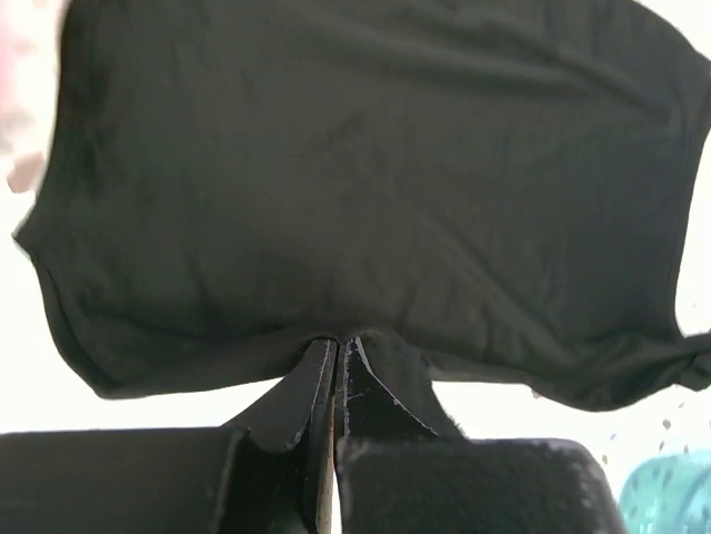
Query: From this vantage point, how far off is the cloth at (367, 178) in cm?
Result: 31.9
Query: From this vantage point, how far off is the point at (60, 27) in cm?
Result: 23.6
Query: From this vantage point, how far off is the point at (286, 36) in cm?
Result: 28.6
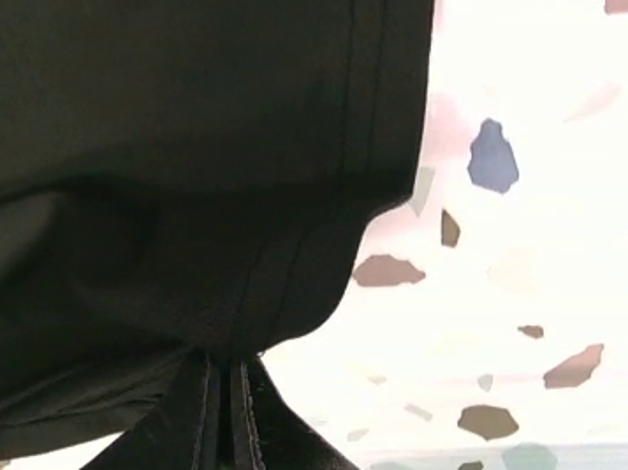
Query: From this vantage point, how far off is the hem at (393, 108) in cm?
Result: 17.8
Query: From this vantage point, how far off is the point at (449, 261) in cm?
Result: 20.6
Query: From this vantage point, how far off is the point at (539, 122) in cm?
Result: 18.4
